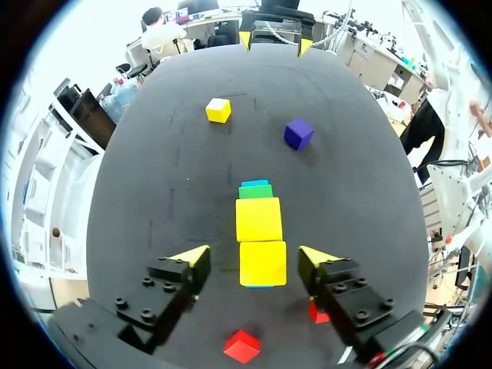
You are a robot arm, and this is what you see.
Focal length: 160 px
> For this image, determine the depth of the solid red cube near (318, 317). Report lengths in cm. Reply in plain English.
Seen from the camera, the solid red cube near (318, 317) lies at a depth of 12.7 centimeters.
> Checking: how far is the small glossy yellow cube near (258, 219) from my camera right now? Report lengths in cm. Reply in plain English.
The image puts the small glossy yellow cube near (258, 219) at a depth of 11.0 centimeters.
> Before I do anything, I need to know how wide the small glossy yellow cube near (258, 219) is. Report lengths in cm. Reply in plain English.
The real width of the small glossy yellow cube near (258, 219) is roughly 3.1 centimeters.
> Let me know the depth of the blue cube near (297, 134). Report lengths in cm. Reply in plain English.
In this image, the depth of the blue cube near (297, 134) is roughly 21.2 centimeters.
